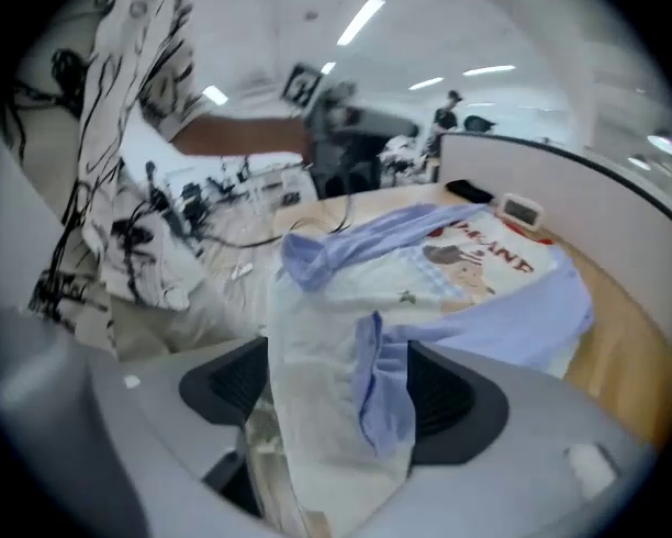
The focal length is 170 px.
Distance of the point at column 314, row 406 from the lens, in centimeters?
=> roughly 13.3 cm
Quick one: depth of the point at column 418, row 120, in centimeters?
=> roughly 411.1 cm
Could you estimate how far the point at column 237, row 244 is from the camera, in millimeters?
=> roughly 2379 mm
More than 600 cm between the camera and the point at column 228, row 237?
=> no
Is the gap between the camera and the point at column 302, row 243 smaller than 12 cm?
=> no
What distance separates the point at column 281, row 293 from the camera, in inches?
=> roughly 10.1 in
